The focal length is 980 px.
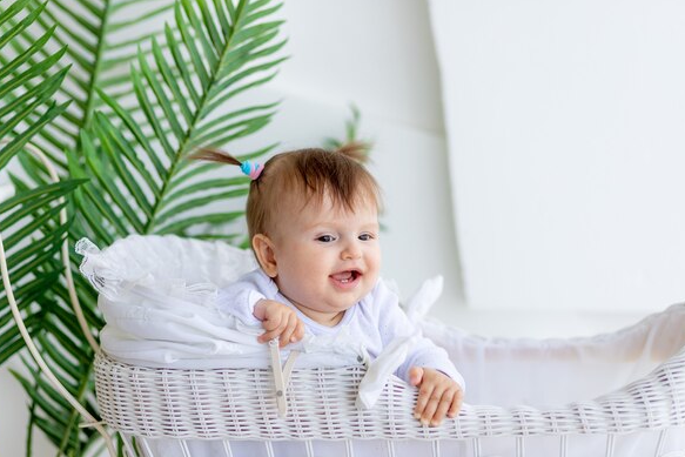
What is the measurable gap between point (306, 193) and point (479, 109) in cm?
82

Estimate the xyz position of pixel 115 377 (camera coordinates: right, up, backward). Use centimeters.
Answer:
(-30, -20, -128)

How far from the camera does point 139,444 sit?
4.30 feet

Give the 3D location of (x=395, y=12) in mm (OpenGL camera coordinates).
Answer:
(118, 482, -2179)

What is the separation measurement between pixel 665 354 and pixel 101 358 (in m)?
0.85

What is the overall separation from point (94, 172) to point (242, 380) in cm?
65

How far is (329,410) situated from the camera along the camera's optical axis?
47.5 inches

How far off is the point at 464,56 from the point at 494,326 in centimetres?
61

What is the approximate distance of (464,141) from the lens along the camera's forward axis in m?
2.10

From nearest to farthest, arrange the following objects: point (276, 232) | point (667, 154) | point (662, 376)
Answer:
point (662, 376), point (276, 232), point (667, 154)

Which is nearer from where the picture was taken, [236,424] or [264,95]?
[236,424]

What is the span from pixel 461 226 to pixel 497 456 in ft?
3.26

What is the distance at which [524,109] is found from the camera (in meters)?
2.06

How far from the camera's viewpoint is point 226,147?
219 cm

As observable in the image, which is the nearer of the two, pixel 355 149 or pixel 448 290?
pixel 355 149

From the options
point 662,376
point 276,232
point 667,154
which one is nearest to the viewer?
point 662,376

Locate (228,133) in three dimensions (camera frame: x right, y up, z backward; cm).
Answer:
(-26, 22, -225)

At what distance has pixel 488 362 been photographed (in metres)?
1.63

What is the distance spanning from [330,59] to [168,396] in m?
1.16

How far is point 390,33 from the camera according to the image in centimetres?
219

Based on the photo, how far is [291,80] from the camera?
2229mm

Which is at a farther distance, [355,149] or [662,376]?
[355,149]

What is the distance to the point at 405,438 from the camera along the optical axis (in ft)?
3.95
